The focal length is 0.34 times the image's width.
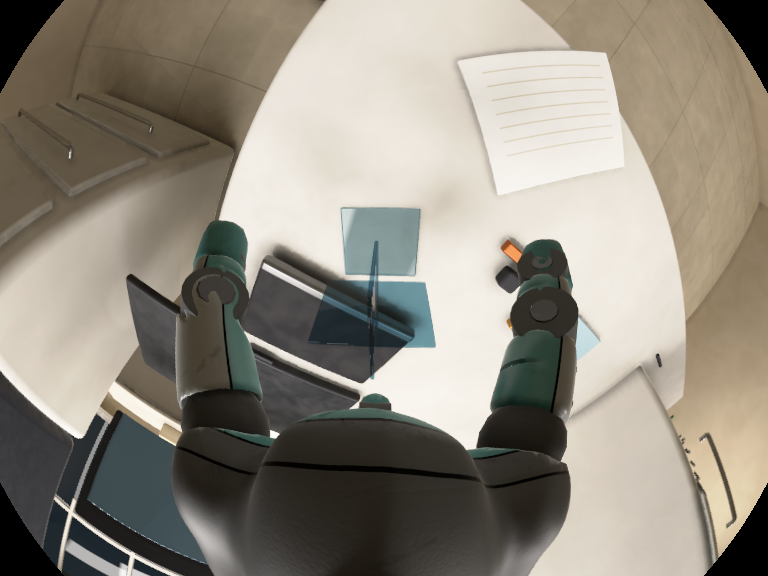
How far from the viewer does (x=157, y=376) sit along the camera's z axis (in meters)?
0.850

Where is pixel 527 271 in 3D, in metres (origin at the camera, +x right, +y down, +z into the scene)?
(0.054, -0.006, 0.087)

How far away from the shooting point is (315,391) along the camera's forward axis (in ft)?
1.463

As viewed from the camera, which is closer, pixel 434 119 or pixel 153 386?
pixel 434 119

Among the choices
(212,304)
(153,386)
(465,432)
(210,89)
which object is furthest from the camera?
(153,386)

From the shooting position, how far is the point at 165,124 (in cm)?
63.6

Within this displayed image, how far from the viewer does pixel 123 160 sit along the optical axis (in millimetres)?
393

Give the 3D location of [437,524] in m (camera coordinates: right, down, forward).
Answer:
(0.006, 0.028, 0.021)

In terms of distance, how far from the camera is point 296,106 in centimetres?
20.4

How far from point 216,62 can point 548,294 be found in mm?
1334

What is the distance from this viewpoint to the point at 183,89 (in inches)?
26.33

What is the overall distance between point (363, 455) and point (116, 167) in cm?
85.3

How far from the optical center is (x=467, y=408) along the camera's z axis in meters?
0.512

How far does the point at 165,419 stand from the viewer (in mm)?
765

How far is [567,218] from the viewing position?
26.0cm

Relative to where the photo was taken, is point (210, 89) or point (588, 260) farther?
point (210, 89)

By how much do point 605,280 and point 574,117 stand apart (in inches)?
10.19

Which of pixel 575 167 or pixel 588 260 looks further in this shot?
pixel 588 260

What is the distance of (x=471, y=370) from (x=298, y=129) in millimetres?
443

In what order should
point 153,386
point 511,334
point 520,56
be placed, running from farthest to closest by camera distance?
point 153,386 > point 511,334 > point 520,56

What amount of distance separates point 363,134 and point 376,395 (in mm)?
231

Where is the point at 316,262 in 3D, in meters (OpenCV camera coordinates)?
(-0.083, -0.031, 0.310)

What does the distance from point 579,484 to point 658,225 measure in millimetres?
695
